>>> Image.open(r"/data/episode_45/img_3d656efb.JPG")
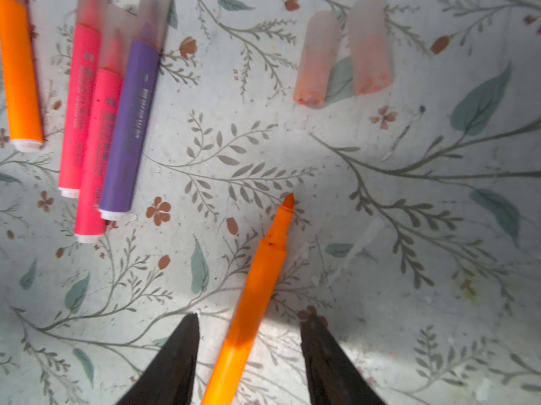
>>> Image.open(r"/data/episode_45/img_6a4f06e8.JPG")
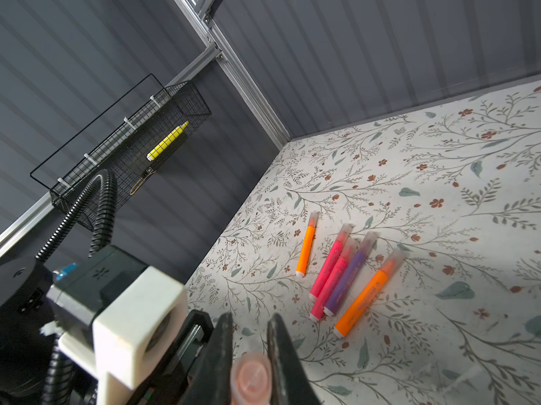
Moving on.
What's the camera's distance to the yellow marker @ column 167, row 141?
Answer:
Around 19.1 inches
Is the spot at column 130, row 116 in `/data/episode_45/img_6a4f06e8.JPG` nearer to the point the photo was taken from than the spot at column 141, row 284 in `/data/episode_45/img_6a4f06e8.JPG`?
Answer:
No
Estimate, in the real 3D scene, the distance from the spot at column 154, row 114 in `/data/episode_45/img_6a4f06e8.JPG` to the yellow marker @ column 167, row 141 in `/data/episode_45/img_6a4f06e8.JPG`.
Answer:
Around 6.4 inches
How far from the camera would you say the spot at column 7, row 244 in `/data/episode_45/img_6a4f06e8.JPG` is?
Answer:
Around 16.9 inches
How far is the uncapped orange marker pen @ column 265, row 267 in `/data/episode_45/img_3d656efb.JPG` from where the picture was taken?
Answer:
Around 4.4 inches
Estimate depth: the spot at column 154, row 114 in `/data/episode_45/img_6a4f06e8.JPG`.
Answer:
Around 23.0 inches
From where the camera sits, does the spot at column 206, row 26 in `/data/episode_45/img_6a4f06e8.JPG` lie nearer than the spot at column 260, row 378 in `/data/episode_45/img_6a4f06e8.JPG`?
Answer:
No
